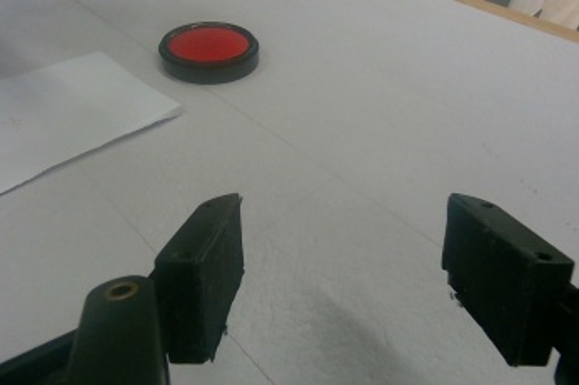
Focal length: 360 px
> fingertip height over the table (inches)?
2 in
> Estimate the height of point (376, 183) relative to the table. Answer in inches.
0 in
